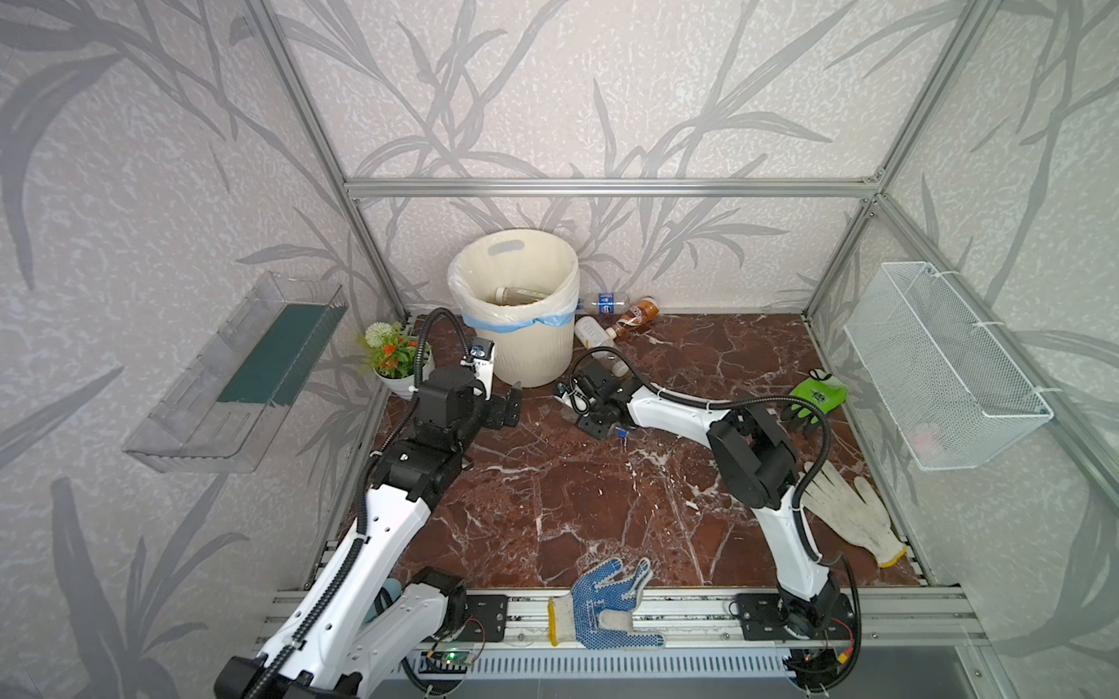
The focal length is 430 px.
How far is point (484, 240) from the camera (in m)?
0.985
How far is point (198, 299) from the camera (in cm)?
63.3
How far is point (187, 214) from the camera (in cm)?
62.4
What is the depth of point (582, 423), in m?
0.898
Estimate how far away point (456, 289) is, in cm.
87.2
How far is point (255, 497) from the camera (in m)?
0.740
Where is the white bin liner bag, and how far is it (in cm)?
(499, 281), 107.1 cm
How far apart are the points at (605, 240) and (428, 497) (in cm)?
79.4
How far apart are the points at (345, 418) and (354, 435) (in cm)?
5.8
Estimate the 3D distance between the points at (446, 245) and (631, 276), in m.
0.502
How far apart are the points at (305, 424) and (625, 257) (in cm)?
83.1
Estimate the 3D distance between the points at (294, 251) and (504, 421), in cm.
56.2
